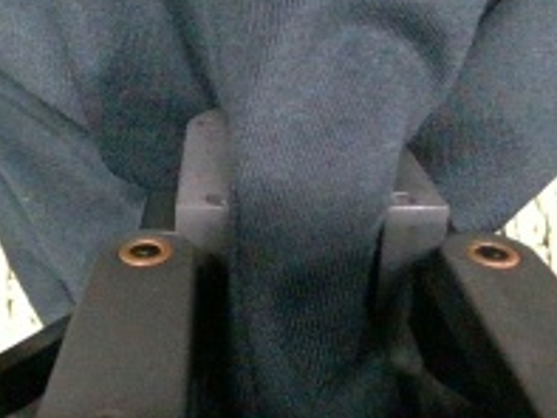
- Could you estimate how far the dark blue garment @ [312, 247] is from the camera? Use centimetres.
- 8.2 cm.
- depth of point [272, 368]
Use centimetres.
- 8.4 cm.
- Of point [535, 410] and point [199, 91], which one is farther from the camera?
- Point [199, 91].
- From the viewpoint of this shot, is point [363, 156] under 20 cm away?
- Yes.
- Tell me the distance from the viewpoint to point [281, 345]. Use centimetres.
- 8.4 cm.
